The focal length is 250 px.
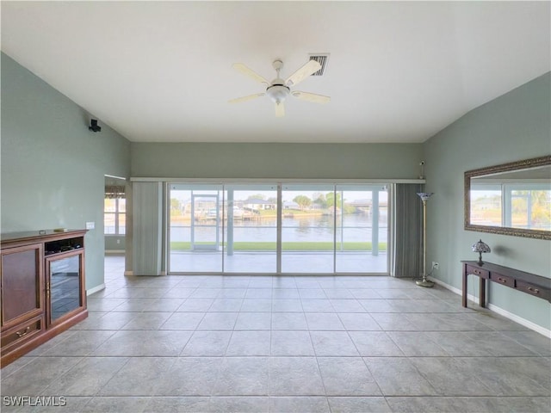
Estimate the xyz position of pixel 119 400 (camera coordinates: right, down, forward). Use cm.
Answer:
(-125, 155, 202)

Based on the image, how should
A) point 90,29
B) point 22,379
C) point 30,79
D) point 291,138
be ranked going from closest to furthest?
point 22,379, point 90,29, point 30,79, point 291,138

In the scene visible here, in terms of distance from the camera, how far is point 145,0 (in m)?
2.35

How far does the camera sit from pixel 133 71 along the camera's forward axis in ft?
10.9

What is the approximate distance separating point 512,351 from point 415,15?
3.64m

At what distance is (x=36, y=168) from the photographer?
3340 mm

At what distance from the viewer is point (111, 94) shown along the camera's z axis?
3797 millimetres

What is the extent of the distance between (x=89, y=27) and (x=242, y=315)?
382cm

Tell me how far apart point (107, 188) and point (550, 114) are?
34.3 ft

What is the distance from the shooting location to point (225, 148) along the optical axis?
5.55 metres

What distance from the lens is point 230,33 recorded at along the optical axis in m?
2.69

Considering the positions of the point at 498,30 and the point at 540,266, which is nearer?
the point at 498,30

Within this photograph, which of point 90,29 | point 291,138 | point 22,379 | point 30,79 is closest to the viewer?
point 22,379

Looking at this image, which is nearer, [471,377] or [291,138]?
[471,377]

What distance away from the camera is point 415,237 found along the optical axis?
219 inches

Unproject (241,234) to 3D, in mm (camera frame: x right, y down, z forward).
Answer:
(-802, 660, 5969)

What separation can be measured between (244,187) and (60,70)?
3461mm

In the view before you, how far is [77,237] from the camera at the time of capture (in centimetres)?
343

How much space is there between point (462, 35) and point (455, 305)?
3.71 m

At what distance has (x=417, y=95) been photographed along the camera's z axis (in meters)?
3.82

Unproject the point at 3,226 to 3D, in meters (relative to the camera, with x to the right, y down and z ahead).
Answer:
(-3.14, 0.23, 2.91)

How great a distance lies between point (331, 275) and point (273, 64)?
4.36 metres

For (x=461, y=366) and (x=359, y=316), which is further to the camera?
(x=359, y=316)
